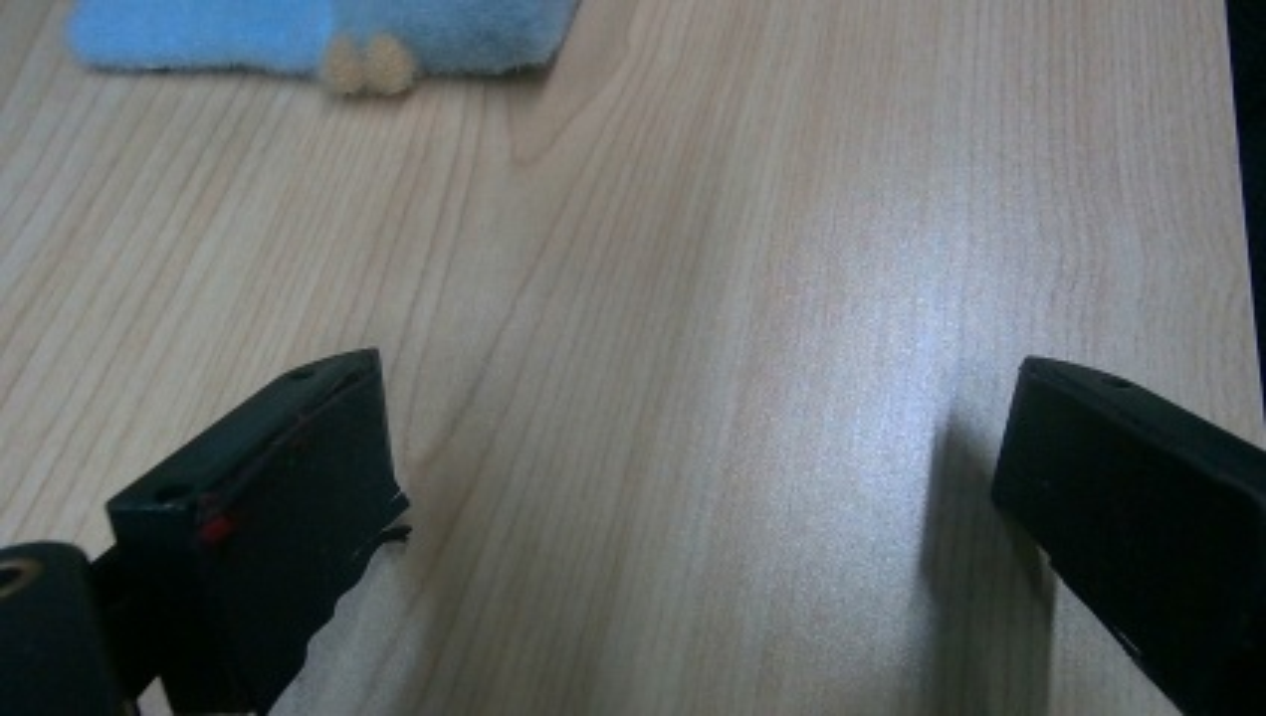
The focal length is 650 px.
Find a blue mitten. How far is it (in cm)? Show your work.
Pixel: (365, 43)
Endpoints: (73, 46), (556, 46)
Apparent size = 556 - 73 = 483 px
True size ≈ 10.0 cm
Depth = focal length * true size / apparent size = 650 * 10.0 / 483 = 13.5 cm
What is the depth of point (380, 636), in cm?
9.2
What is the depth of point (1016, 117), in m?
0.122
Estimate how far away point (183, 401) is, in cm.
10.7
